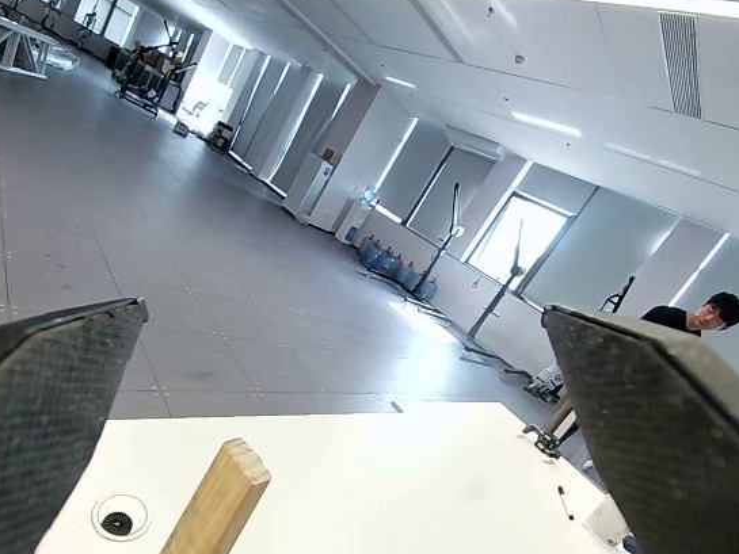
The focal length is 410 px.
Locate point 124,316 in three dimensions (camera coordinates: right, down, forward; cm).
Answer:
(-5.3, 0.9, 8.7)

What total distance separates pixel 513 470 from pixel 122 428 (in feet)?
2.847

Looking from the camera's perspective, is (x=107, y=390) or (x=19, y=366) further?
(x=107, y=390)

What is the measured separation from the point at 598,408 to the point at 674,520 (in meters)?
0.020

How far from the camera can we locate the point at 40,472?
62 mm

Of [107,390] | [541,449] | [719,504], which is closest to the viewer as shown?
[719,504]

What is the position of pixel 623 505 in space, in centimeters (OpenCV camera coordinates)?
(4.4, 4.0, 7.2)

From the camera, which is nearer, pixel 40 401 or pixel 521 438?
pixel 40 401

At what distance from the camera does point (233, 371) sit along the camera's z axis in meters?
1.978

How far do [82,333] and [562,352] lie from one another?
0.095 m

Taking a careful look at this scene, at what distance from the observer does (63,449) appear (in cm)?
6.8

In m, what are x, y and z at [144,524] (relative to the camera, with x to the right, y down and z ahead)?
(-0.235, 0.259, 0.411)

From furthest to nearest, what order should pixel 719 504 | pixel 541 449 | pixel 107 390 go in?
pixel 541 449 > pixel 107 390 > pixel 719 504

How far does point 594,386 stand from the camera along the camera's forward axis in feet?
0.254

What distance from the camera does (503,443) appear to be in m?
1.113

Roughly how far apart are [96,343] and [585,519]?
3.931 ft

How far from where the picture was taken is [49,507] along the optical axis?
65mm

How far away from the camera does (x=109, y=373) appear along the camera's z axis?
8.3 centimetres

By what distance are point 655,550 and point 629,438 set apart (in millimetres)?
17

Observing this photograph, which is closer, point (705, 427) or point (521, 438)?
point (705, 427)

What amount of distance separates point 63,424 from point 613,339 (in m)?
0.096

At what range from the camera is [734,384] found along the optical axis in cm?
6.0

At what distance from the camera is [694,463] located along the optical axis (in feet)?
0.195
